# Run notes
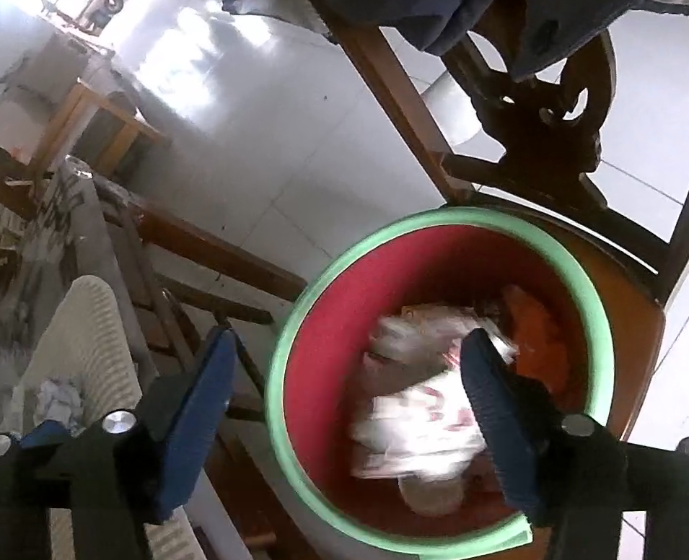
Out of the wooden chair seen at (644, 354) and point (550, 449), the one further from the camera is the wooden chair seen at (644, 354).
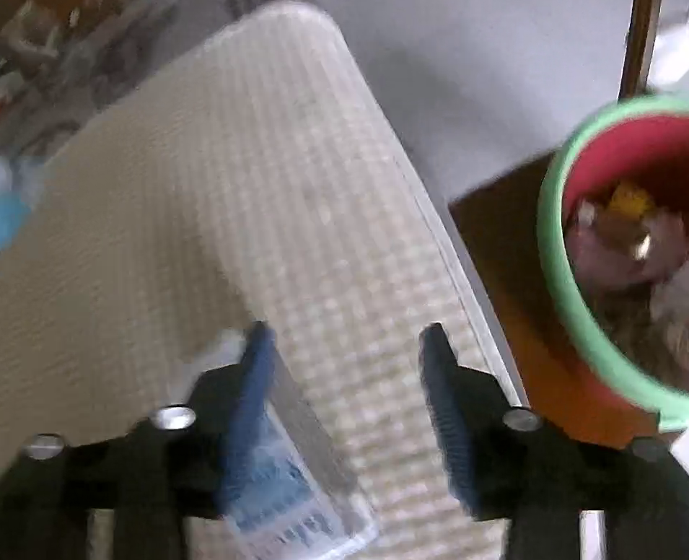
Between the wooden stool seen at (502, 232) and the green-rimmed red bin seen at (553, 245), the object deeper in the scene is the wooden stool.
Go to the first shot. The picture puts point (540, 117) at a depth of 33.4 centimeters.
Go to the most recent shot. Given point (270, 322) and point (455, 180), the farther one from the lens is point (455, 180).
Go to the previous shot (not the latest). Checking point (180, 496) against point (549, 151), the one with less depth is point (180, 496).
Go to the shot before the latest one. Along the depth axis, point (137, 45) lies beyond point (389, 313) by 276.4 centimeters.
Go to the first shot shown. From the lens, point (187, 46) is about 244.0 centimeters away.
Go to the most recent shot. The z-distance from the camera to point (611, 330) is 33.5 centimeters.
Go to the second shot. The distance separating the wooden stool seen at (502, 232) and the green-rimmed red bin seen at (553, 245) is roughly 27.6 centimeters.
